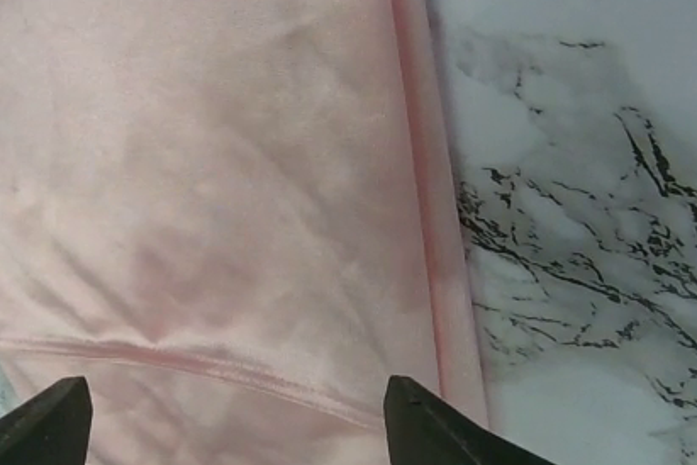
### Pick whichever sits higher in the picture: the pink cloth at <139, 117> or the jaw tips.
the pink cloth at <139, 117>

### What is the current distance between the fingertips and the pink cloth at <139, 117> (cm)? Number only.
9.6

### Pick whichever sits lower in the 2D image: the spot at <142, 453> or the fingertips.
the spot at <142, 453>

